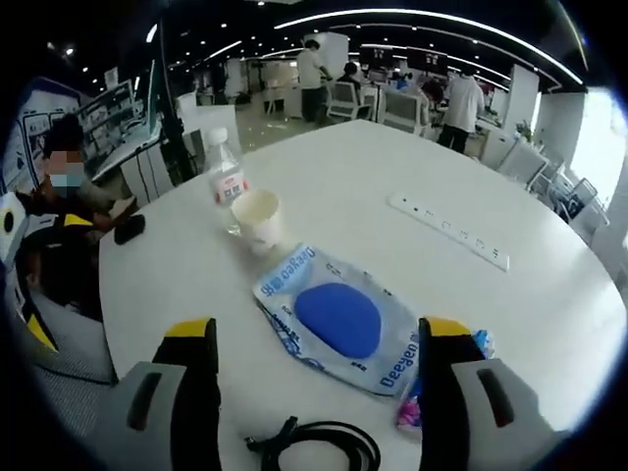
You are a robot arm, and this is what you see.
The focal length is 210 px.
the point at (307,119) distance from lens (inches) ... 132.3
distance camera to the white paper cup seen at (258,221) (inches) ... 9.7
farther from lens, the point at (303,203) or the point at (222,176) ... point at (303,203)
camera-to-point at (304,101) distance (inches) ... 123.8
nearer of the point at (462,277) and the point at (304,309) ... point at (304,309)
